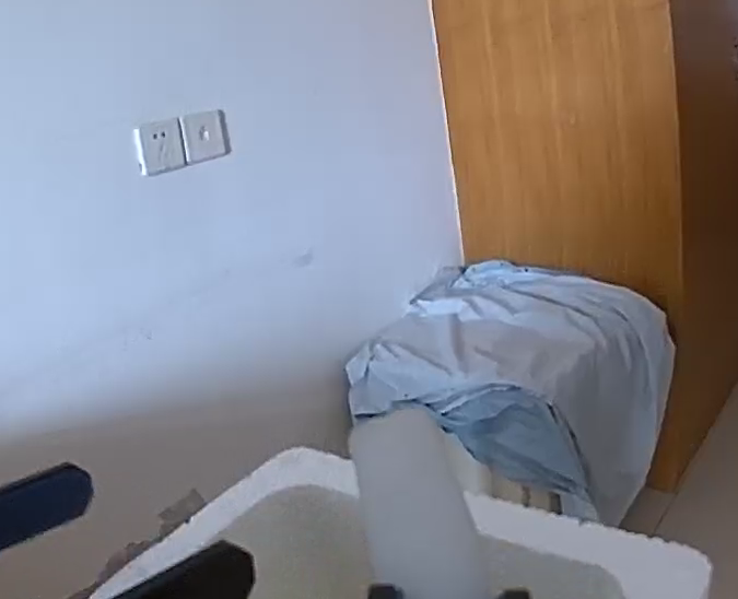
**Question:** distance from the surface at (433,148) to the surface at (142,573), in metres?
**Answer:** 1.504 m.

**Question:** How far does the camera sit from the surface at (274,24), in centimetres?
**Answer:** 123.0 cm.

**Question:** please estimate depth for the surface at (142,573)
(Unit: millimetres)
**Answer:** 210 mm.

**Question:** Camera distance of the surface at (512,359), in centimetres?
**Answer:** 125.8 cm.

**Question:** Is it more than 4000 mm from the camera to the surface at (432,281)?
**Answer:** No.

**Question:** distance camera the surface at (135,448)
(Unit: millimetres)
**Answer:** 1090 mm.

